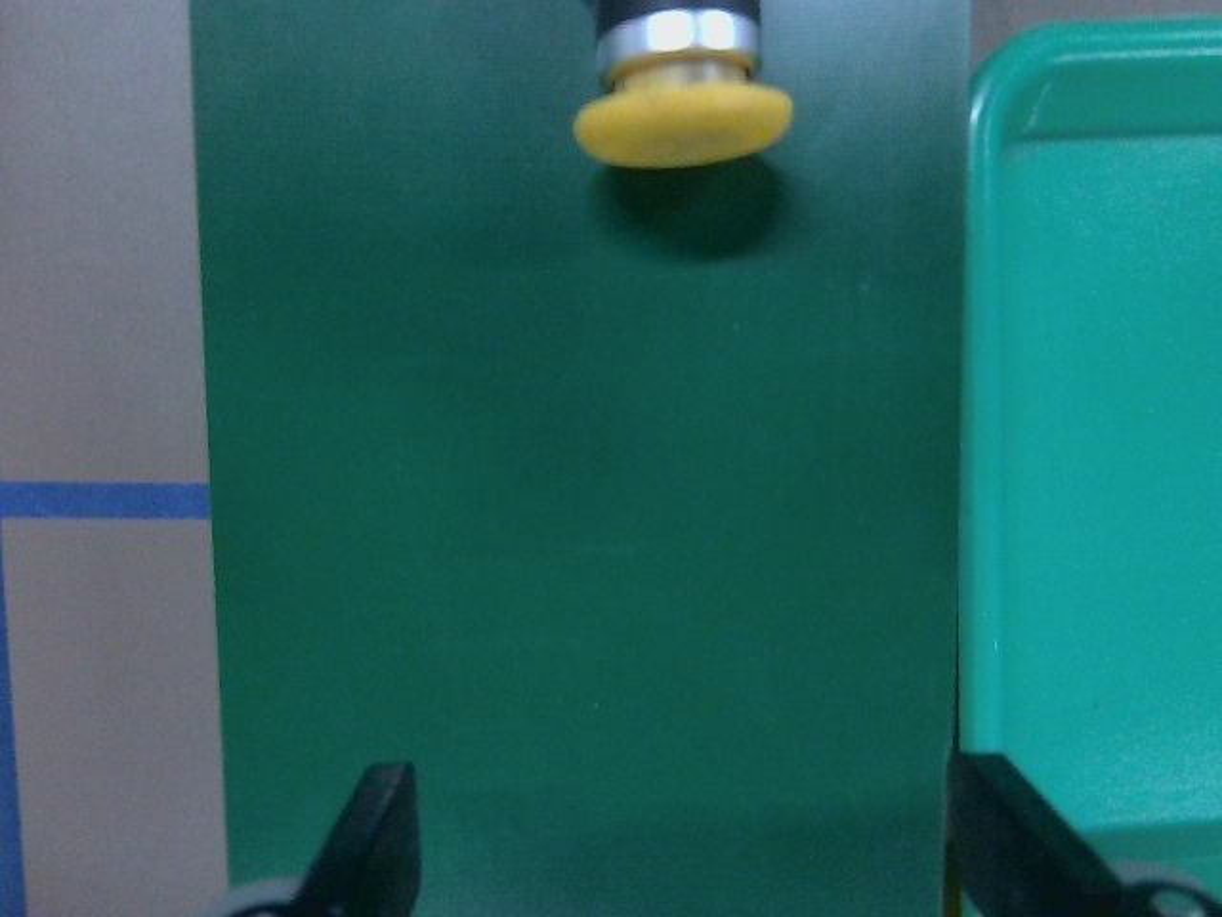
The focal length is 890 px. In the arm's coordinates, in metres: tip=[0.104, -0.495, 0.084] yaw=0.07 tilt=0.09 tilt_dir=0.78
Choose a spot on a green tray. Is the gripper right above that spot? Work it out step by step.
Green tray: at (1093, 402)
Where the gripper would land: (664, 730)
Offset right in the picture ≈ 0.129 m
Offset up in the picture ≈ 0.066 m
Picture right, in the arm's axes = (cos(yaw), sin(yaw)) = (cos(0.07), sin(0.07)) = (0.998, 0.070)
Picture up, in the arm's axes = (-sin(yaw), cos(yaw)) = (-0.070, 0.998)
Move = offset right × picture right + offset up × picture up = 0.129 × (0.998, 0.070) + 0.066 × (-0.070, 0.998) = (0.124, 0.075) m
Target = tip + move = (0.104, -0.495) + (0.124, 0.075) = (0.228, -0.420) m
Length of the move = √(0.124² + 0.075²) = 0.145 m
Lined up (within 0.02 m)? 0.145 ≥ 0.02, so no
